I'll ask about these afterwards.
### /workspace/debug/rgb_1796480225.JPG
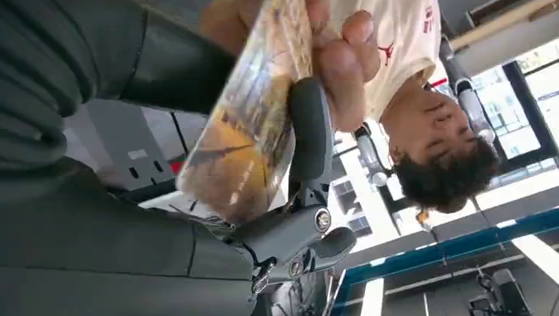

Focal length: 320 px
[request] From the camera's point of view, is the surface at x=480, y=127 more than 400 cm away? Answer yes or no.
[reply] no
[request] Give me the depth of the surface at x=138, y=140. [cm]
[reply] 116 cm
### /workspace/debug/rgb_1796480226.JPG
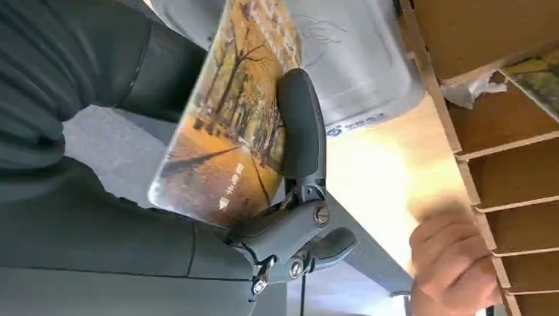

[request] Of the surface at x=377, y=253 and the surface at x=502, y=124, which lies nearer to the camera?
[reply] the surface at x=502, y=124
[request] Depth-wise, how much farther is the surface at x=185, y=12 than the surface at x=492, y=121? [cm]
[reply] 3 cm
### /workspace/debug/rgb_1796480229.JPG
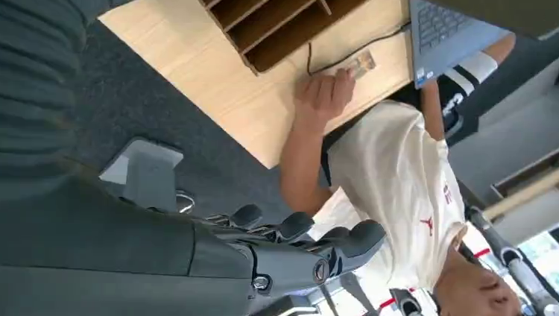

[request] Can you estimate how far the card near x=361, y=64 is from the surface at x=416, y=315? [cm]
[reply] 159 cm
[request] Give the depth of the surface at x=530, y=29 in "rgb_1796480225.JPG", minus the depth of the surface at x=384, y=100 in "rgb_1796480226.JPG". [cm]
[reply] 205 cm
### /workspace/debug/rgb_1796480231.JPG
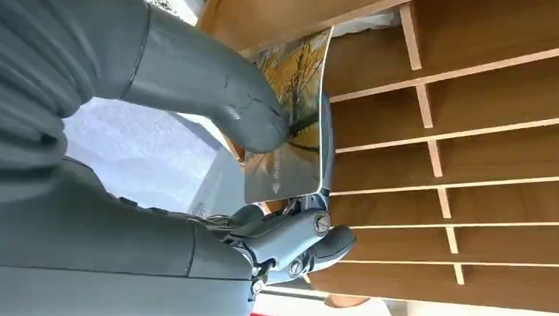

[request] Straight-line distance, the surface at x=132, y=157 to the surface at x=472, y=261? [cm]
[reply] 224 cm
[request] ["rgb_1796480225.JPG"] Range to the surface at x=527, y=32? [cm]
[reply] 223 cm
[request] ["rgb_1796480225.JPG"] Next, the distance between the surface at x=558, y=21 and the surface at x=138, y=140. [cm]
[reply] 277 cm
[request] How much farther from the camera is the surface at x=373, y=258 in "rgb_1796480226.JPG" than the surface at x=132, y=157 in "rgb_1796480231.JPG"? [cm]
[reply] 51 cm
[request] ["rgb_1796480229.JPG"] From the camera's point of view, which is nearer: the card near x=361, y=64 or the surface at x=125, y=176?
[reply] the card near x=361, y=64
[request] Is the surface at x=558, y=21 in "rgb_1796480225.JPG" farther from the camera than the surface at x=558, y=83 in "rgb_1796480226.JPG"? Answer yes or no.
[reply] yes
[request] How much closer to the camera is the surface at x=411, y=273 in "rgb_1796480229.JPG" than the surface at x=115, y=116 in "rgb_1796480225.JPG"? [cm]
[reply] 36 cm
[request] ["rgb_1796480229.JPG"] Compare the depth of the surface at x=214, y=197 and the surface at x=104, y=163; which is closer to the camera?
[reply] the surface at x=104, y=163
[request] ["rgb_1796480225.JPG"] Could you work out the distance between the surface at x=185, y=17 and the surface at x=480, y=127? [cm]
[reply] 176 cm
